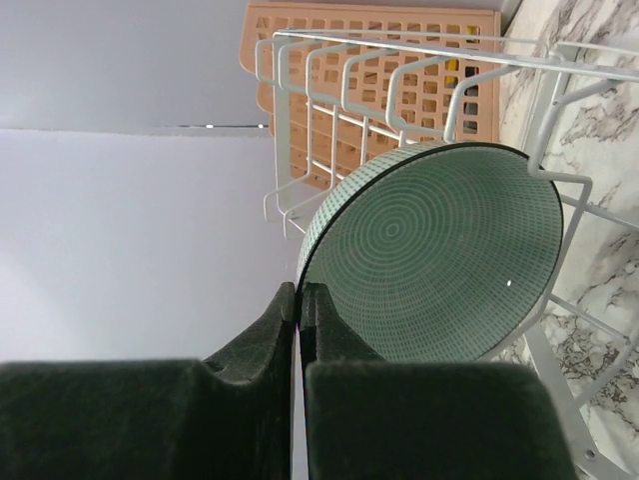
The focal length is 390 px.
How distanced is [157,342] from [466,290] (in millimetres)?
649

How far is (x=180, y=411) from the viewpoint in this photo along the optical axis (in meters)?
0.032

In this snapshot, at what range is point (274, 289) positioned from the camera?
699 mm

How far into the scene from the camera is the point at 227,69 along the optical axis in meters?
0.578

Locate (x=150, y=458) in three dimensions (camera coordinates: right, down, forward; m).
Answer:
(-0.013, 0.017, 0.030)

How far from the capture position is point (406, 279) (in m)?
0.189

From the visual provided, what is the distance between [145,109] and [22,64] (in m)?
0.182

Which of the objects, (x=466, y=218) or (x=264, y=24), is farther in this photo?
(x=264, y=24)

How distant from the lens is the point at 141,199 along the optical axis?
76.8 centimetres

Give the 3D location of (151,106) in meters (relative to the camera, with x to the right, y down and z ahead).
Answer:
(-0.305, -0.242, 0.699)

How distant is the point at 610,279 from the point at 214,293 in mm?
620

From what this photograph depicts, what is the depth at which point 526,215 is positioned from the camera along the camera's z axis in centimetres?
16.6

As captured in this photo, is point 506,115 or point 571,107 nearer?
point 571,107

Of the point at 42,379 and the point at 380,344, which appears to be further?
the point at 380,344

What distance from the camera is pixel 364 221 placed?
16.6cm

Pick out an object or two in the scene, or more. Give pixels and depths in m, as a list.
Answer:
- teal bowl [429, 250]: 0.185 m

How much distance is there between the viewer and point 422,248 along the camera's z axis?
18.4 cm

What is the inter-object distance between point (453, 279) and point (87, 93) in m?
0.719
